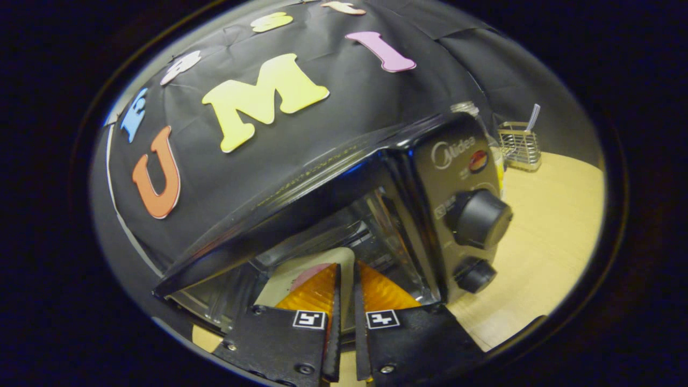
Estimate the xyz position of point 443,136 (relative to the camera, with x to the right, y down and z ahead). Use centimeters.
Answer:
(4.3, -3.0, 6.2)

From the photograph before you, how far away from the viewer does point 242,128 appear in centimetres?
39.4

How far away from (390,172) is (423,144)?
1.9 centimetres

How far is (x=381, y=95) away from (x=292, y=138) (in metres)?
0.31

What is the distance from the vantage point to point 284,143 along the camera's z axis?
0.43 metres

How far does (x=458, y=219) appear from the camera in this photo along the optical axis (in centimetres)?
7.4

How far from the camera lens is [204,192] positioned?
0.40m

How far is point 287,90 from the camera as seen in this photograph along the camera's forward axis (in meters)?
0.39

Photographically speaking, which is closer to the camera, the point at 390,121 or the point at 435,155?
the point at 435,155

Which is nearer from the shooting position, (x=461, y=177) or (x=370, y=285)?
(x=461, y=177)

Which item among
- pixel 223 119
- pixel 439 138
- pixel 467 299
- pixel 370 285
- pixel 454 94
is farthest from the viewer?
pixel 454 94

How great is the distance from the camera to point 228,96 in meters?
0.35

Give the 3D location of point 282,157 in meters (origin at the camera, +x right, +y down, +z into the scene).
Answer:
(-0.169, -0.121, 0.437)

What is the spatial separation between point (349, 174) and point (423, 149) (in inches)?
1.28

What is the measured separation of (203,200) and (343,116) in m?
0.51

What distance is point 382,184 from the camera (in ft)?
0.24

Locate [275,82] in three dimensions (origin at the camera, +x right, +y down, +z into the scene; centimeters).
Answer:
(-20.9, -38.9, 37.7)

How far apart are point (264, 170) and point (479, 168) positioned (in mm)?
471

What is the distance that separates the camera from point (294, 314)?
0.06 meters

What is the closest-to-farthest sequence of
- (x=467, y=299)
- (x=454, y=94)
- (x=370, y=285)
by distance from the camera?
1. (x=370, y=285)
2. (x=467, y=299)
3. (x=454, y=94)

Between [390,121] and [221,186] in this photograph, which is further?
[390,121]

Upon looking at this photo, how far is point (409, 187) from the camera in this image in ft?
0.23

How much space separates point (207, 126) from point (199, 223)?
34.3cm
